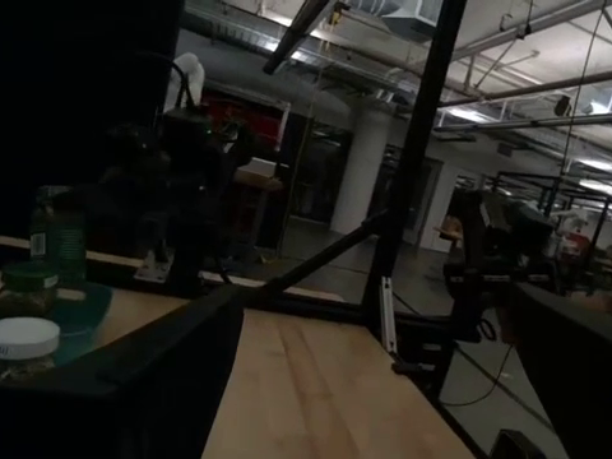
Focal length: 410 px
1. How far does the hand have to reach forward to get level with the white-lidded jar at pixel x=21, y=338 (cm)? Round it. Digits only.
15
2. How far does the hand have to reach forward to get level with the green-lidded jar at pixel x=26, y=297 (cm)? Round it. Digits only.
26
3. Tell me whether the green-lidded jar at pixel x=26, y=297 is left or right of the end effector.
left
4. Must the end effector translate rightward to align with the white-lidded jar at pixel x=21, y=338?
no
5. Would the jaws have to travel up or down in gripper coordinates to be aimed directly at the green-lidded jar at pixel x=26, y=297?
down
